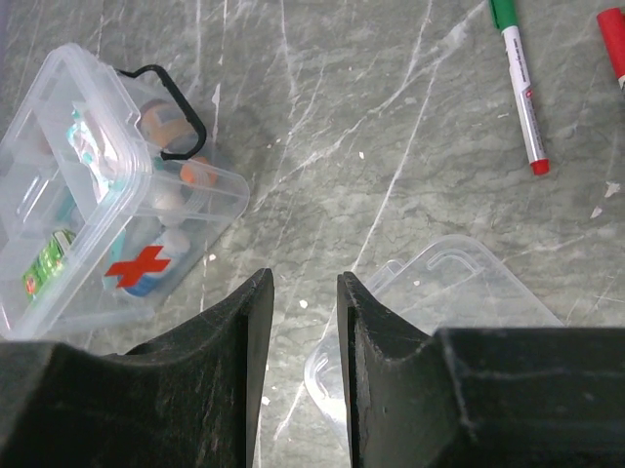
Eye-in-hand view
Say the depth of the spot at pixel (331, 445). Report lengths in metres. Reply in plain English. It's about 0.301 metres away.
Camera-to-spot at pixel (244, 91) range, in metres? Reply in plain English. Estimated at 0.371 metres.
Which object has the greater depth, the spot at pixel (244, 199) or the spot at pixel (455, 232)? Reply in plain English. That's the spot at pixel (244, 199).
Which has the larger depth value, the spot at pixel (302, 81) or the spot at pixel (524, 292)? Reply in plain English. It would be the spot at pixel (302, 81).
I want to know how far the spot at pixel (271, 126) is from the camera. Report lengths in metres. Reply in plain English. Close to 0.351 metres.
